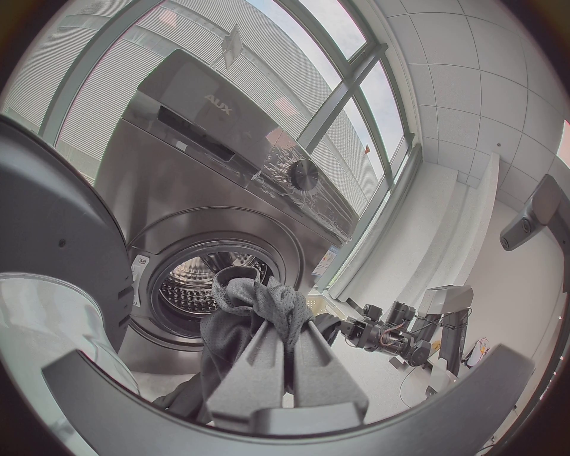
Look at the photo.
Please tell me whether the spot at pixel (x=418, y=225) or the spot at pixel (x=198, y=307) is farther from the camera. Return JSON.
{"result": "spot at pixel (x=418, y=225)"}
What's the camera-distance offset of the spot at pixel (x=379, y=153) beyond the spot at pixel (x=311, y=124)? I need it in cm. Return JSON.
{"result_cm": 63.5}
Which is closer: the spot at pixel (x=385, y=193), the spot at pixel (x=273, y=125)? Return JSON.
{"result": "spot at pixel (x=273, y=125)"}
